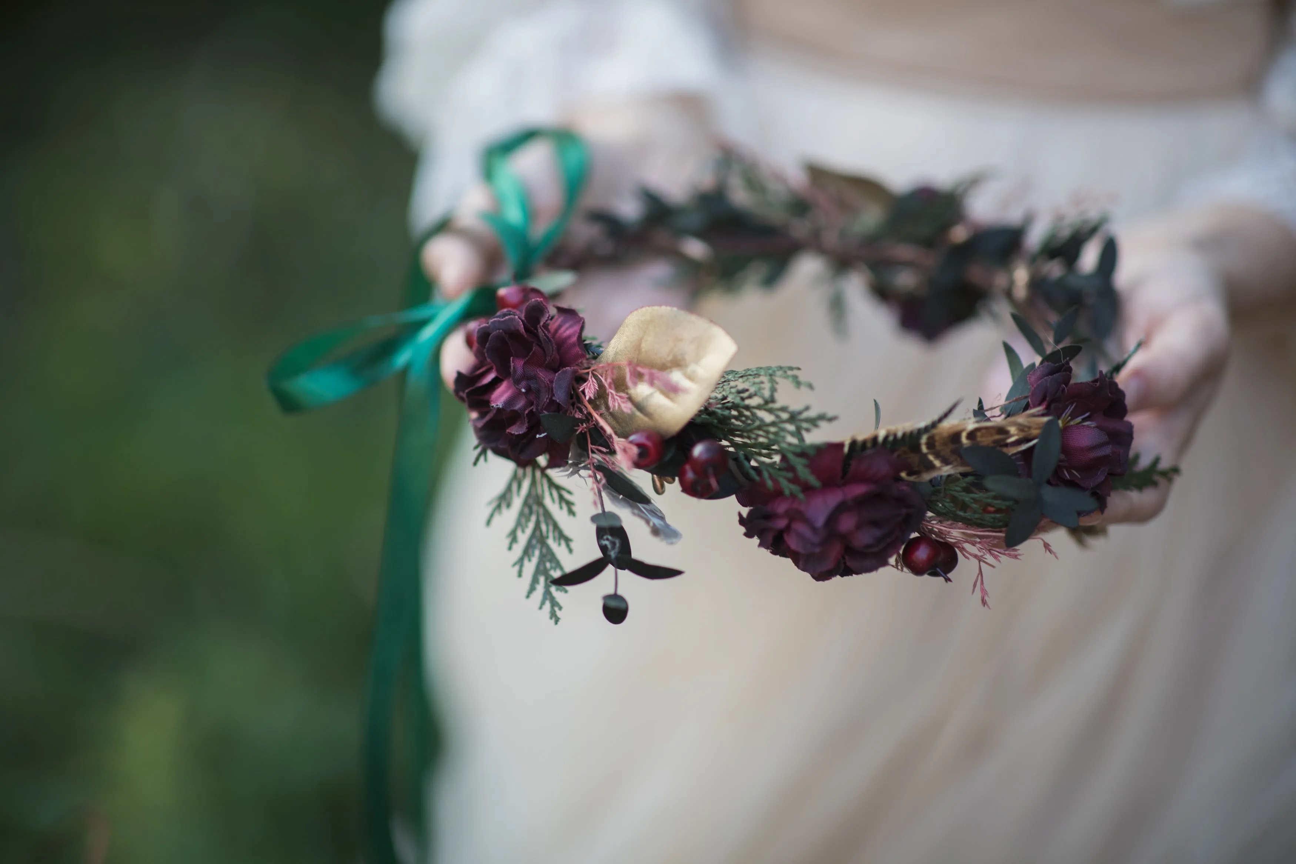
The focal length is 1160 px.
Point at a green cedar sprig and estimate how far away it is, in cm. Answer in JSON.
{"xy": [537, 529], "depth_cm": 32.7}
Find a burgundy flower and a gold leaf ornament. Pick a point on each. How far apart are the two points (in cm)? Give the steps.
Burgundy flower: pixel (836, 514), depth ≈ 29.3 cm
Gold leaf ornament: pixel (669, 356), depth ≈ 30.4 cm
Difference across the image ≈ 5.9 cm
Depth difference = 30.4 - 29.3 = 1.1 cm
Total distance = √(difference across the image² + depth difference²) = √(5.9² + 1.1²) = 6.0 cm
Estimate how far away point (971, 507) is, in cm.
31.9
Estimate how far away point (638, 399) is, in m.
0.306
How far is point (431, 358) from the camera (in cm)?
42.7
